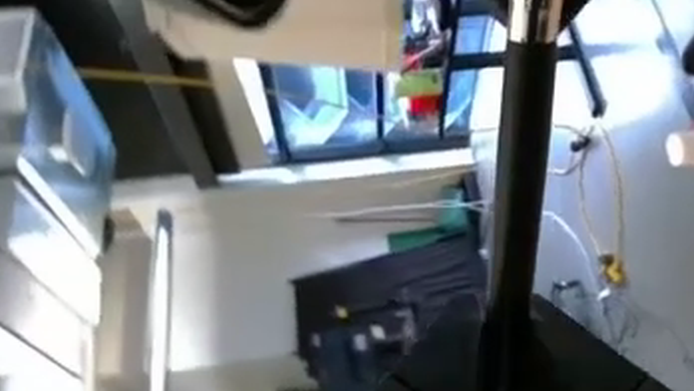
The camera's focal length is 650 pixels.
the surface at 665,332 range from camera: 252.8 cm.
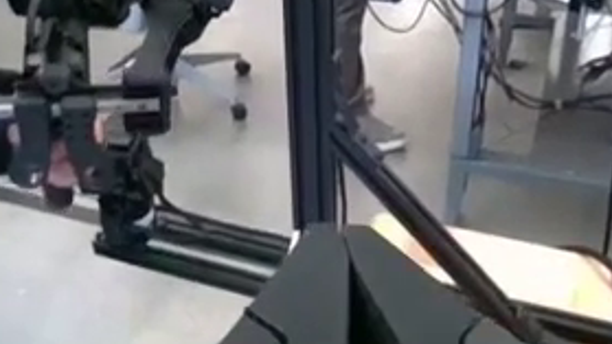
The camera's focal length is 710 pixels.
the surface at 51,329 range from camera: 189.8 cm.
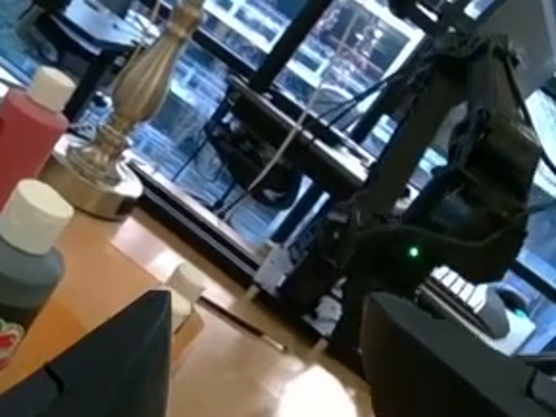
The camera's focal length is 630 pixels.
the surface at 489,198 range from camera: 56.4 cm.
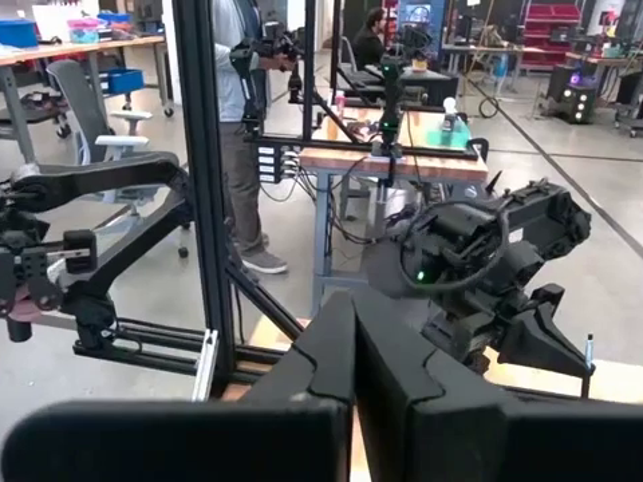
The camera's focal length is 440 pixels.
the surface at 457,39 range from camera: 593.6 cm.
